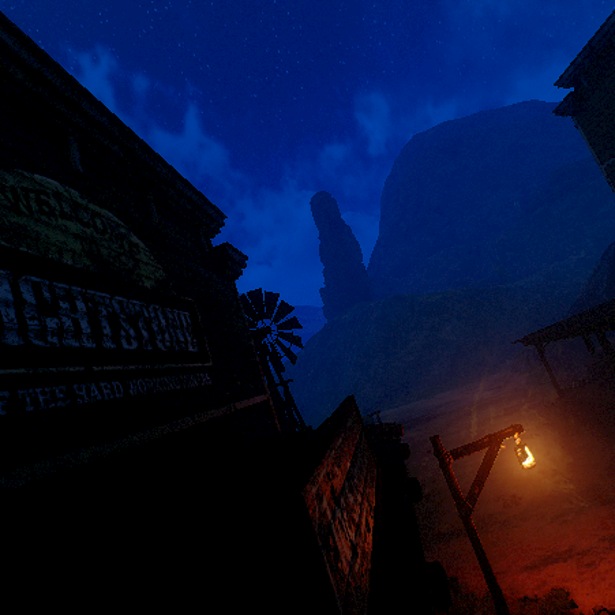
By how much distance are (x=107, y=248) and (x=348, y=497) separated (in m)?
3.84

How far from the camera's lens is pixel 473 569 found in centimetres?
1033

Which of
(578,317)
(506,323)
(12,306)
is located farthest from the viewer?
(506,323)

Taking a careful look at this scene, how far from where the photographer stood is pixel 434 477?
58.6 feet

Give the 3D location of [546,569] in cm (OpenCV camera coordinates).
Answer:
(487, 525, 930)

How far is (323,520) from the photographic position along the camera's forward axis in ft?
6.62

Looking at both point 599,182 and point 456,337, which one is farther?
point 599,182

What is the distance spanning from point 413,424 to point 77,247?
3005cm

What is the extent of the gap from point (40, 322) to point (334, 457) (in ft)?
8.54

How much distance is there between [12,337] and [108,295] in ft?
4.65

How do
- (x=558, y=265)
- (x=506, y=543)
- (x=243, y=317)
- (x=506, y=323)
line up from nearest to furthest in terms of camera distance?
1. (x=243, y=317)
2. (x=506, y=543)
3. (x=506, y=323)
4. (x=558, y=265)

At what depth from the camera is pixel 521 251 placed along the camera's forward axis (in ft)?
249

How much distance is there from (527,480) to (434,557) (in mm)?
4525

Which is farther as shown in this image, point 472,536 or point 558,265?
point 558,265

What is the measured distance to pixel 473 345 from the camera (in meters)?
47.9

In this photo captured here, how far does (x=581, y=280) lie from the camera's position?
180 feet

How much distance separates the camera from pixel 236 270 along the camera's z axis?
372 inches

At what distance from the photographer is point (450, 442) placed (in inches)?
885

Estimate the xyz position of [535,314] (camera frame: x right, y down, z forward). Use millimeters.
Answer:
(25791, 568, 48719)

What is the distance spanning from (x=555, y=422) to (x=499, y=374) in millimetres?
21322

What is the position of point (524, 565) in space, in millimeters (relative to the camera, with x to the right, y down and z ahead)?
(4634, 5409, 9746)

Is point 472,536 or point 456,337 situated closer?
point 472,536

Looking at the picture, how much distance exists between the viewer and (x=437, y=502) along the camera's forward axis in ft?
49.7
